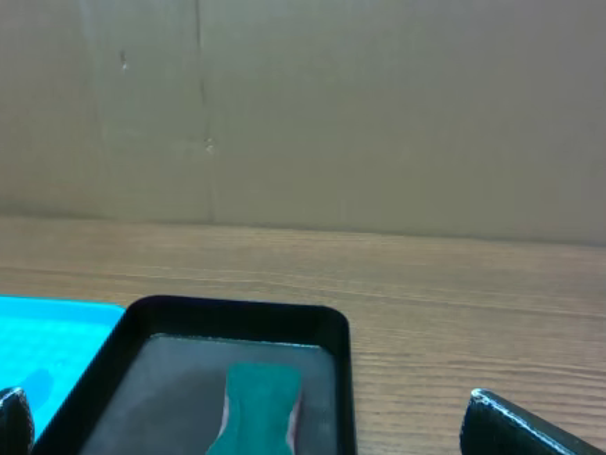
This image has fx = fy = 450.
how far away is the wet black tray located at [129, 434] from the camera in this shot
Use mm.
311 mm.
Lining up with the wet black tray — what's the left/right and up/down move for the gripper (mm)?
About 81 mm to the left and 176 mm down.
